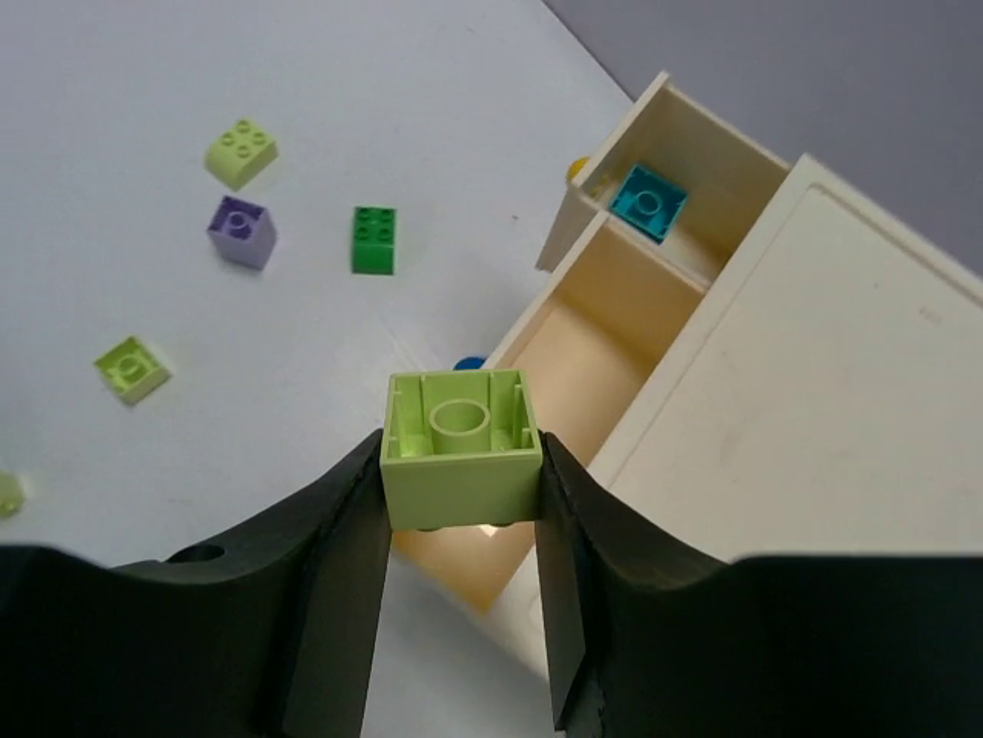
Tell me if the purple lego at (240, 231) would slide into a 7 centimeters opening without touching the sides.
Answer: yes
which one closer to camera, the green lego at (463, 452) or the purple lego at (240, 231)?
Answer: the green lego
For this image, determine the depth of the yellow-green lego at (131, 369). (Unit: centimeters)
Answer: 40.9 centimeters
Does the green lego at (463, 452) measure less than 2 centimeters from side to side?
Answer: no
